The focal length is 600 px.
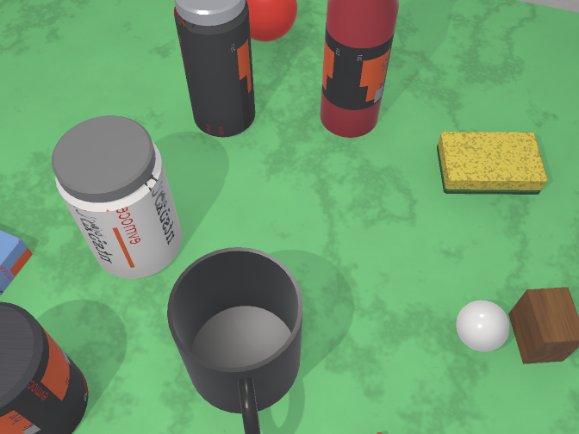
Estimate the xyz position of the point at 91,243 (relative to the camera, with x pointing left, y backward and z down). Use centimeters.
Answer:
(15.7, -47.1, 2.1)

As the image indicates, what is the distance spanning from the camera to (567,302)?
1.488ft

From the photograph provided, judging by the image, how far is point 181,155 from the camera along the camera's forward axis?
589 mm

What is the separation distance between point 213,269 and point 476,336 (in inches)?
8.08

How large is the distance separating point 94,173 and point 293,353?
0.609 ft

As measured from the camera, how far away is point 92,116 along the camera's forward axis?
61.6cm

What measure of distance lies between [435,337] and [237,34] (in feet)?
0.979

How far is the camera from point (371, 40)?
50.0 centimetres

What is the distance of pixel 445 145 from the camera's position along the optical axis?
1.855ft

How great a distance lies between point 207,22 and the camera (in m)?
0.480

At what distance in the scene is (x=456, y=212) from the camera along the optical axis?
0.553 meters

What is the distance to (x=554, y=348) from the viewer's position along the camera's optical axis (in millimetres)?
448

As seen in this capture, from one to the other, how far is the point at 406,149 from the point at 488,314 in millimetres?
201

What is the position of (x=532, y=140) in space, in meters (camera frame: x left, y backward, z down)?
(-0.229, -0.569, -0.072)

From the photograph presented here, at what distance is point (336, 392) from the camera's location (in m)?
0.462

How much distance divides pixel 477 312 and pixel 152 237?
0.258m

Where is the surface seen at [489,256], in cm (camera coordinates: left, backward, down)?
(-17.6, -52.8, 3.4)
